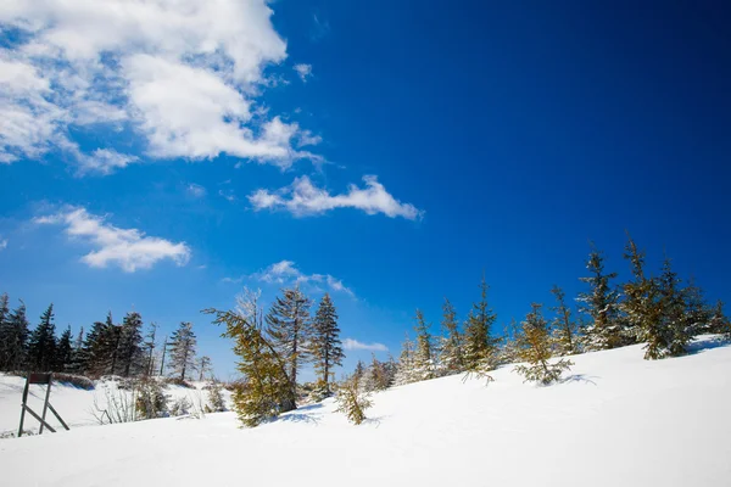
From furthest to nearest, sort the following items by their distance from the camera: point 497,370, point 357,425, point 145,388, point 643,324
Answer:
point 145,388 > point 497,370 > point 643,324 > point 357,425

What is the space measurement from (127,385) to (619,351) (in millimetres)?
41807

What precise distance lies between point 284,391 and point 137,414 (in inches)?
579

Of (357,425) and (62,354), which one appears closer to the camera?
(357,425)

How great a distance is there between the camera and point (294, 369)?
14.7 m

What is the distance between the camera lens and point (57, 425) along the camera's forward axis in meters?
17.4

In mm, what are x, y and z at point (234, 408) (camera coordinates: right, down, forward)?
(-4794, 6043, 11062)

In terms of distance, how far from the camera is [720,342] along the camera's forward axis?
10195 mm

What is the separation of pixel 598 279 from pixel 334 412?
73.1ft

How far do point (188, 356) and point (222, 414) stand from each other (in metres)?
45.3

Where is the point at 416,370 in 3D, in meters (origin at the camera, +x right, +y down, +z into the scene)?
(3.99, 10.04, 23.84)

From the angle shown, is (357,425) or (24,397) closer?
(357,425)

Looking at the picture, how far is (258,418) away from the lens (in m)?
10.6

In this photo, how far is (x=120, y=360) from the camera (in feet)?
145

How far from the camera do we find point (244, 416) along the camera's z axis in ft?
34.6

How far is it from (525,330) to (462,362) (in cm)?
1307

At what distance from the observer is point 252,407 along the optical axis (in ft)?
34.5

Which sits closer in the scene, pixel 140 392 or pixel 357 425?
pixel 357 425

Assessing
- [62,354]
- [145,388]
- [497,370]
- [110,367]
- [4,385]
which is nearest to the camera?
[497,370]

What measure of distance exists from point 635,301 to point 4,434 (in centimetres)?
2585

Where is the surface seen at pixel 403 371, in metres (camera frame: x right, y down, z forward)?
(4.06, 13.60, 31.97)

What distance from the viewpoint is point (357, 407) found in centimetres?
888

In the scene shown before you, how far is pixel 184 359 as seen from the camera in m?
49.5
